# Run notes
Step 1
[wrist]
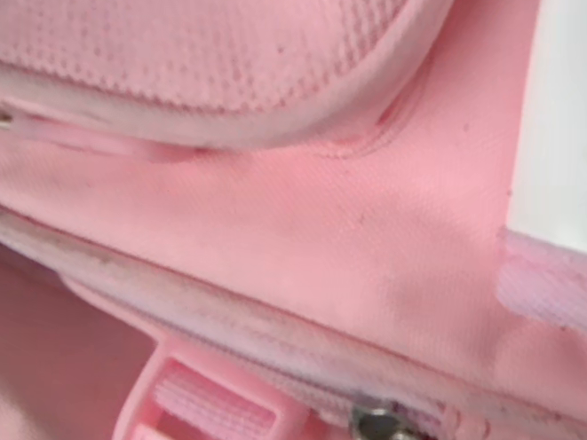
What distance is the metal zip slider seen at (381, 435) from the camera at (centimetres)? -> 10.4
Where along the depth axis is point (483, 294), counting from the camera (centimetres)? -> 9.1
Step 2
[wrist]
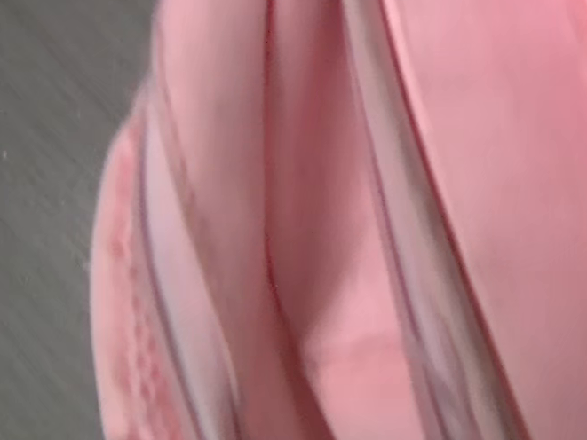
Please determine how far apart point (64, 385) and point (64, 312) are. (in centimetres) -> 2.7
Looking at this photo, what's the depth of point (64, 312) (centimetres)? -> 26.8
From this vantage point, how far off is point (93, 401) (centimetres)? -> 26.5
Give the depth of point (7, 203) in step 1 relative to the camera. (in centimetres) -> 12.8
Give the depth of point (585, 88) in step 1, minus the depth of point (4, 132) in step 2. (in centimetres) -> -20.6
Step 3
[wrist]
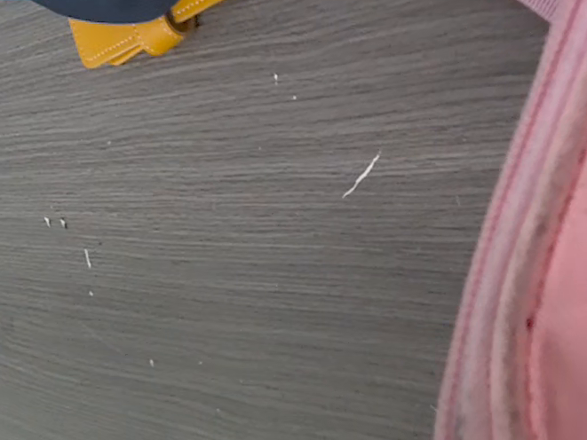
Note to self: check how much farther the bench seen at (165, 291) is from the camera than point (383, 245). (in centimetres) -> 9.0
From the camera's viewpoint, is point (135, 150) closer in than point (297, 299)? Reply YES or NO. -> NO
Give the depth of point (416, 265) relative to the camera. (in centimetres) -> 21.3
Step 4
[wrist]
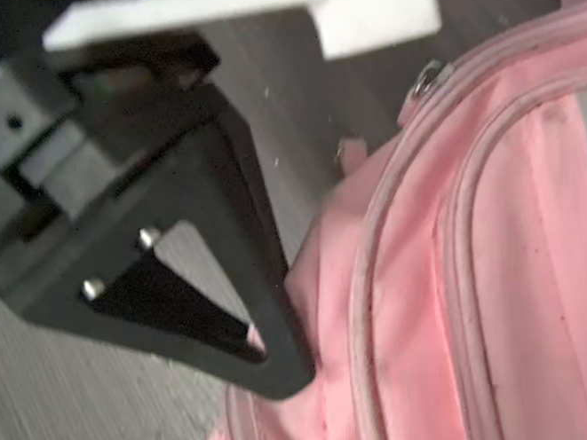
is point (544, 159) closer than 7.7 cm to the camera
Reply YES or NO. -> NO
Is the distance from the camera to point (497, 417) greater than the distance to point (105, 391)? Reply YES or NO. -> NO
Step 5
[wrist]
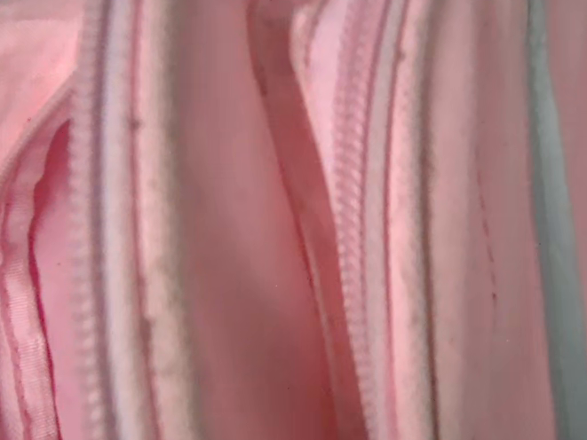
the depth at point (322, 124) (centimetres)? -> 8.2
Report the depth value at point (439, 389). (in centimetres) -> 7.2
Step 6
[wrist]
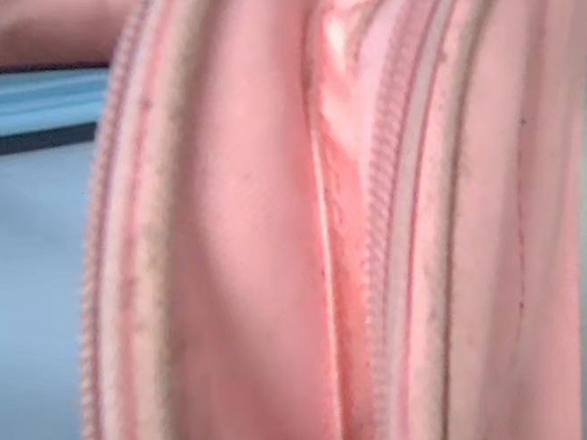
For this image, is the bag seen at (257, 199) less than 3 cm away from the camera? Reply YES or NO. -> NO
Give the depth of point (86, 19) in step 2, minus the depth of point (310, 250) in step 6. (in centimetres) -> 17.6
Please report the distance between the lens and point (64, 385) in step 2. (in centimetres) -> 27.0
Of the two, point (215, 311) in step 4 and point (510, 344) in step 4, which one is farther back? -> point (215, 311) in step 4
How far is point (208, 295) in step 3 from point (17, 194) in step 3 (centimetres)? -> 16.4
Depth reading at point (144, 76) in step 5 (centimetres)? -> 7.8
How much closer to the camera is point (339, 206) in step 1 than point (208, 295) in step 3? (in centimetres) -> 19.4
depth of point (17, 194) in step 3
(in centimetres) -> 39.5
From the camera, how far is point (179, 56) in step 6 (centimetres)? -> 7.5
